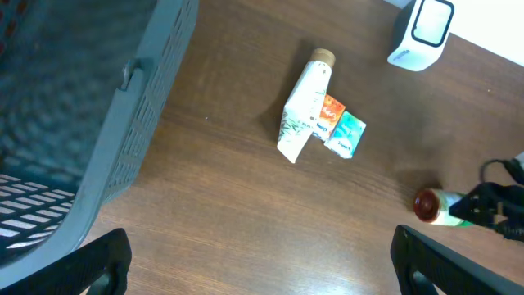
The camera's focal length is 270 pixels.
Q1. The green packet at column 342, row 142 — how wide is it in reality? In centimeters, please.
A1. 5.2 cm wide.

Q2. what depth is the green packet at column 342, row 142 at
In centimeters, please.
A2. 48.8 cm, roughly.

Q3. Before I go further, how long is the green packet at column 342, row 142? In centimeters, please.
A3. Around 7.7 cm, longest side.

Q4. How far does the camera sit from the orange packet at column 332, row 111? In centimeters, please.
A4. I'd estimate 49.4 cm.

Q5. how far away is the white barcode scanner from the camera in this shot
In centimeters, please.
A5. 51.1 cm or so.

